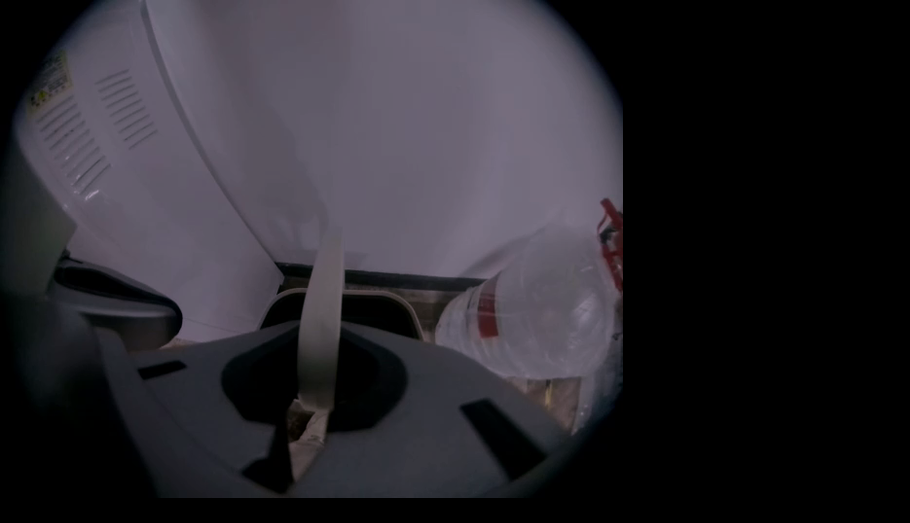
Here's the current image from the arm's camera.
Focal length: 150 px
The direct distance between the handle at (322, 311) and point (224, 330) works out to 33.3 cm.
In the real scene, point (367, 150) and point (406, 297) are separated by 49.1 cm, point to point.
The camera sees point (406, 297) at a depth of 45.4 cm.
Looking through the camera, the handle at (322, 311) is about 8.0 cm away.
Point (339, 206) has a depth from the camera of 26.1 cm.
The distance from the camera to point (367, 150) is 16.9 cm.
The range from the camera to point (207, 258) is 24.6 cm.
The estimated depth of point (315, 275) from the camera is 9.9 cm.
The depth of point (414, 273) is 38.7 cm.
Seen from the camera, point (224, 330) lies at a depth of 28.5 cm.
